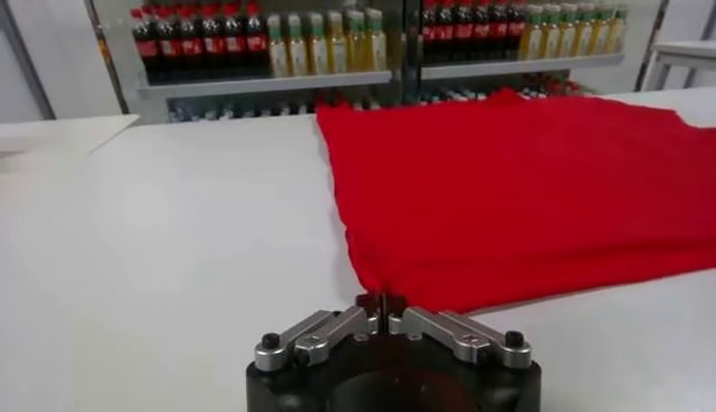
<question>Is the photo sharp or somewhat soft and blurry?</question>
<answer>Somewhat soft and blurry</answer>
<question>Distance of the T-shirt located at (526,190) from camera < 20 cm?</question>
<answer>no</answer>
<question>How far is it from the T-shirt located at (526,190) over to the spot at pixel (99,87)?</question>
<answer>211.8 cm</answer>
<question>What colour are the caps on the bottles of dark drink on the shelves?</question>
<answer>Red</answer>
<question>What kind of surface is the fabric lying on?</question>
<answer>It is lying on a smooth white tabletop.</answer>
